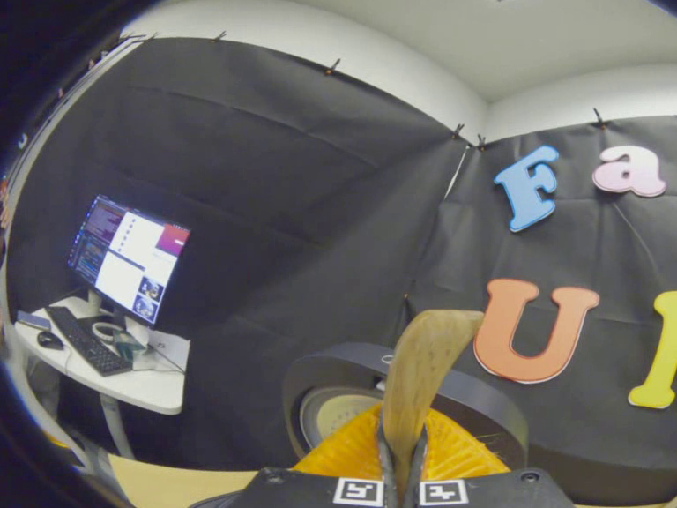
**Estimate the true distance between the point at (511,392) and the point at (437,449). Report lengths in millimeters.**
Between the point at (511,392) and the point at (437,449), the distance is 649 mm.

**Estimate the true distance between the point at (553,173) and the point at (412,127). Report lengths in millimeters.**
Between the point at (553,173) and the point at (412,127), the distance is 579 mm.

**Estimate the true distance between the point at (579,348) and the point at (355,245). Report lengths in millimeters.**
Between the point at (579,348) and the point at (355,245), the distance is 745 mm.

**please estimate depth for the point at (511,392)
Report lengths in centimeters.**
Looking through the camera, the point at (511,392) is about 52.4 cm away.

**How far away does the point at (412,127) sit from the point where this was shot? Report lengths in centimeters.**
The distance between the lens and the point at (412,127) is 106.0 cm.

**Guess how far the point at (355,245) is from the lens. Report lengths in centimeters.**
Measured from the camera, the point at (355,245) is 96.2 cm away.

